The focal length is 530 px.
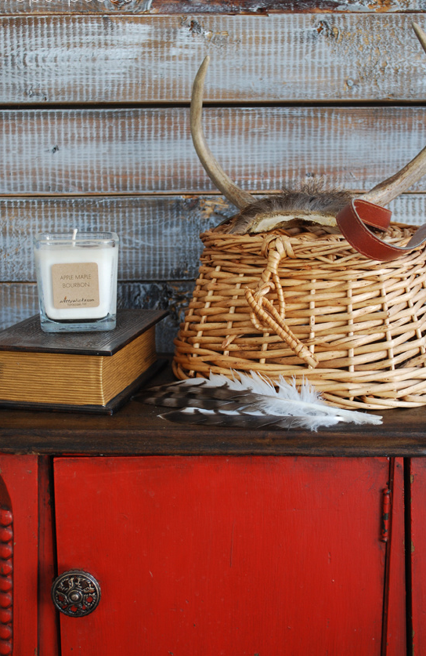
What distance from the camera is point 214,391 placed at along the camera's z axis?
2.43 ft

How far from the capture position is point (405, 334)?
28.8 inches

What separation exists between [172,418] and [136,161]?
64 cm

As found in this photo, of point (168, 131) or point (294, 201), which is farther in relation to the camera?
point (168, 131)

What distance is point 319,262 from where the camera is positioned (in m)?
0.72

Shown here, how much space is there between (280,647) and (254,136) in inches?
36.3

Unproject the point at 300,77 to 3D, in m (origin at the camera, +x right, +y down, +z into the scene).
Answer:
(0.18, -0.51, 1.10)

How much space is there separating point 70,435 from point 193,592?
0.84 feet

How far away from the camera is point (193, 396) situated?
748 mm

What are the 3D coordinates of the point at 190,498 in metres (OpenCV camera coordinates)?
(-0.03, 0.21, 0.67)

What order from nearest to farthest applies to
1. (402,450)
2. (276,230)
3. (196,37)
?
(402,450)
(276,230)
(196,37)

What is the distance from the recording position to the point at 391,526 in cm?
66

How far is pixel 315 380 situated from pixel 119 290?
1.90ft

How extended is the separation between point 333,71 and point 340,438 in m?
0.81

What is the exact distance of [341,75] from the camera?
1.10 meters

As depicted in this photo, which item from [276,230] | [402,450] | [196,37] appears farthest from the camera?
[196,37]

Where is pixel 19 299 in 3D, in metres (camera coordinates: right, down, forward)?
(-0.42, -0.06, 1.17)

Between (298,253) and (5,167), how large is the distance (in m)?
0.74

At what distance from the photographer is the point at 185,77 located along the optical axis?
43.5 inches

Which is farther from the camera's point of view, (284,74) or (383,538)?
(284,74)

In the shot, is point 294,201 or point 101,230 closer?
point 294,201

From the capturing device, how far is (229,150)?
44.2 inches

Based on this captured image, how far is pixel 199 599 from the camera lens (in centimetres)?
67
